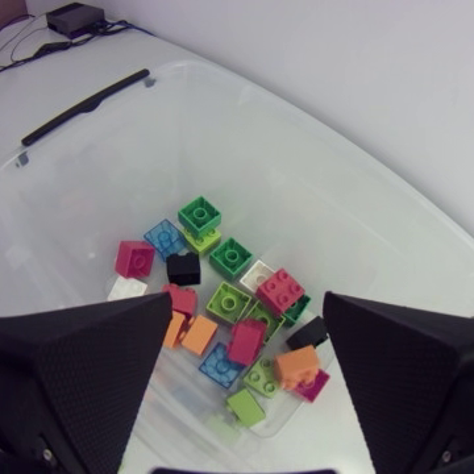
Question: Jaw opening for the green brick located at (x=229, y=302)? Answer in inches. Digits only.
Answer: 1.3

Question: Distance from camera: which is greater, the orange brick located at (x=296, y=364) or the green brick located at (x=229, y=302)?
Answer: green brick

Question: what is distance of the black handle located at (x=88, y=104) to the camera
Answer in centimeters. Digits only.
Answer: 16.7

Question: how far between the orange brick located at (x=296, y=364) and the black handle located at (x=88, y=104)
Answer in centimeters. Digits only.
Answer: 24.7

